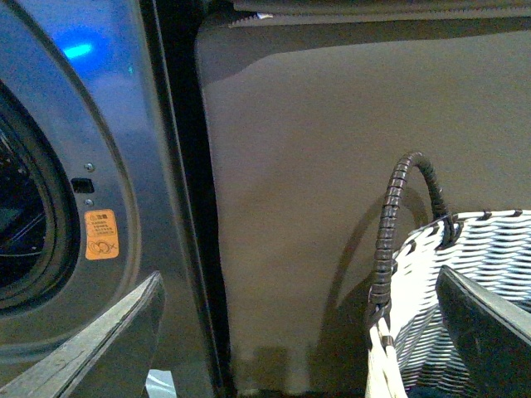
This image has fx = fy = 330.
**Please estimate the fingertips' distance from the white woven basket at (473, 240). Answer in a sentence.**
The straight-line distance between the gripper tips and the white woven basket at (473, 240) is 31.1 centimeters.

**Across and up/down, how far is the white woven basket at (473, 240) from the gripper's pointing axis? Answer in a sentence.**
It's 20.3 centimeters right and 13.1 centimeters down in the gripper's frame.

